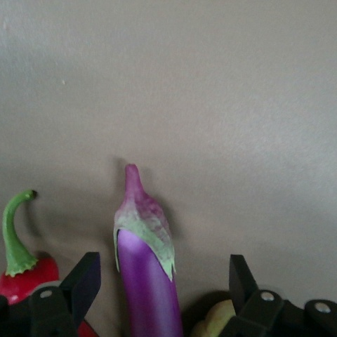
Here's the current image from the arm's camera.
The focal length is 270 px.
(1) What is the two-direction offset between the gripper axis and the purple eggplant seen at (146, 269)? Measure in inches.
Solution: left 0.4, up 0.2
